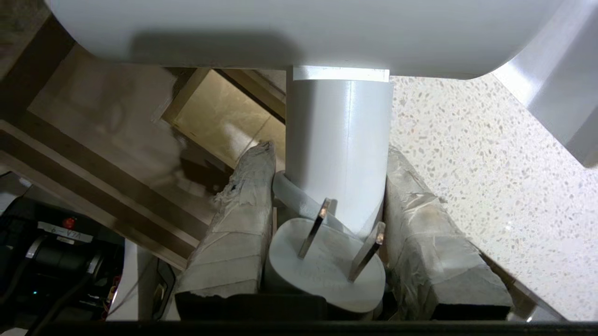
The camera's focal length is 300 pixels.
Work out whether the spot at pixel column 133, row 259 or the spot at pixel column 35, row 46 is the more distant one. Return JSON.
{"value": "spot at pixel column 133, row 259"}
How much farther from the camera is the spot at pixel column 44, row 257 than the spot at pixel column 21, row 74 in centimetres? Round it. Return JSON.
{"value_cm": 18}
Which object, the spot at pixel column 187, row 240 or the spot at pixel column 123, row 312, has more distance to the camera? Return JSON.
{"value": "spot at pixel column 123, row 312"}
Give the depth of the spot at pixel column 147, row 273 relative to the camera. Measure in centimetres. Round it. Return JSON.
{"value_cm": 84}
